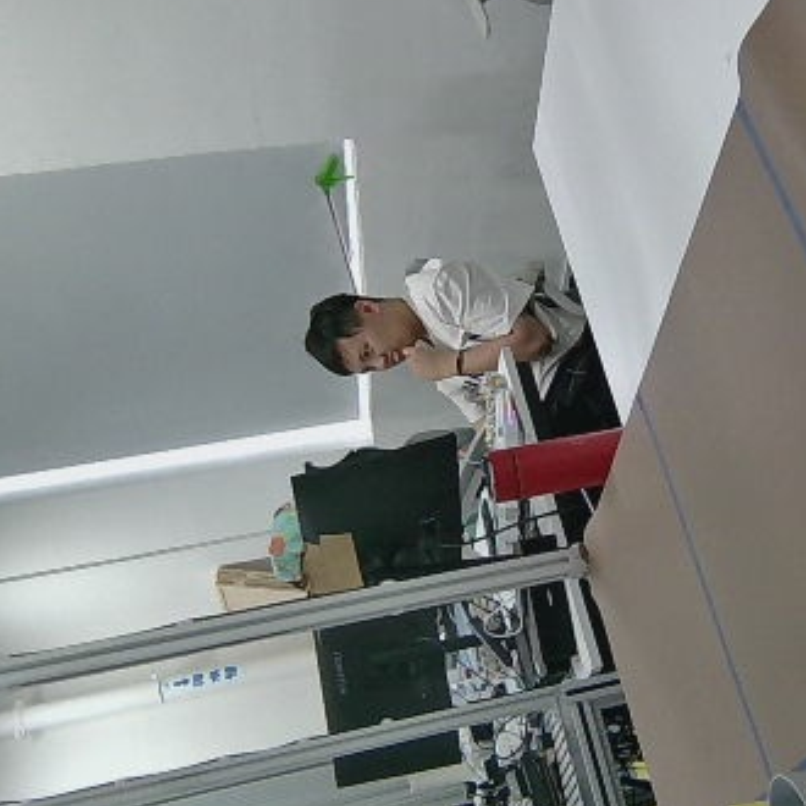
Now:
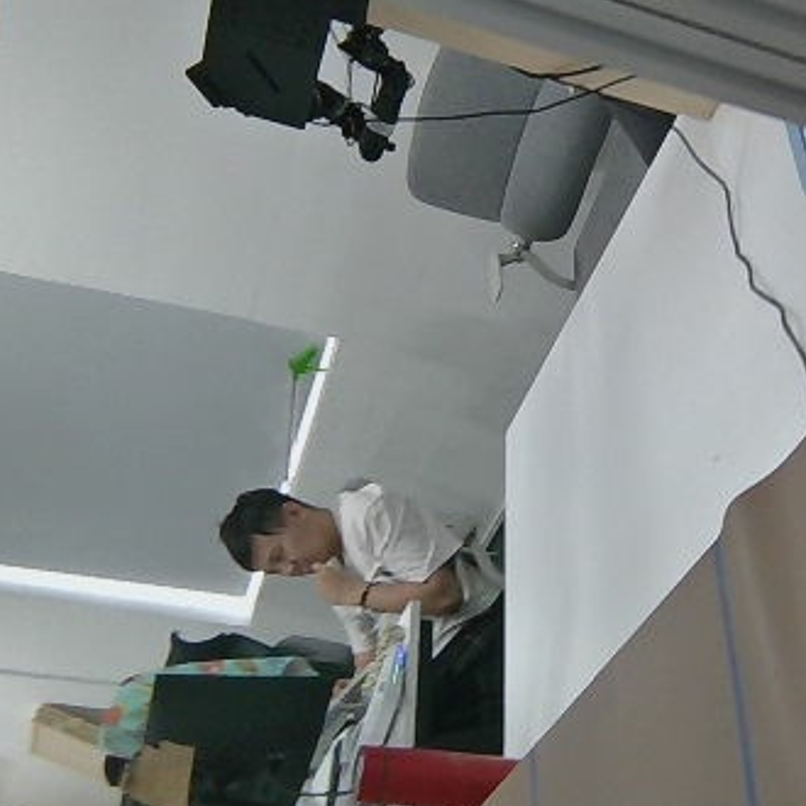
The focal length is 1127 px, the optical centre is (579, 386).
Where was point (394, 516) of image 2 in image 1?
[461, 281]
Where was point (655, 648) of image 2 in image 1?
[715, 235]
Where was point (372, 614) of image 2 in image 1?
[473, 380]
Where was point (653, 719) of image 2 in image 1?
[732, 300]
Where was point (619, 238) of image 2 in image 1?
out of view
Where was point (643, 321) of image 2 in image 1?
out of view
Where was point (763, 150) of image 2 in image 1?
out of view
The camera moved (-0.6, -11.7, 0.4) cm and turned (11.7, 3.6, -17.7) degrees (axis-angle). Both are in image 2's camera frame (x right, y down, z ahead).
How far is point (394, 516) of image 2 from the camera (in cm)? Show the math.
Same point in image 1: (461, 281)
Lens distortion: small
Corrected for the turn = (461, 281) rotated by (-11.7, -3.6, 17.7) degrees = (392, 466)
Shift in y = 466 - 516 = -50 px
Pixels from centre = 466 - 386 = 80 px
Depth = (focal length * move down - pixels from centre * move ahead) / shift = (1127 * (-11.7) - 80 * 0.4) / (-50) = (-13185.9 - 32) / (-50) = -13217.9 / (-50) = 264.4 cm
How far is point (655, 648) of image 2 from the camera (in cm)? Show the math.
Same point in image 1: (715, 235)
Lens distortion: small
Corrected for the turn = (715, 235) rotated by (-11.7, -3.6, 17.7) degrees = (648, 500)
Shift in y = 500 - 648 = -148 px
Pixels from centre = 500 - 386 = 114 px
Depth = (focal length * move down - pixels from centre * move ahead) / shift = (1127 * (-11.7) - 114 * 0.4) / (-148) = (-13185.9 - 45.6) / (-148) = -13231.5 / (-148) = 89.4 cm
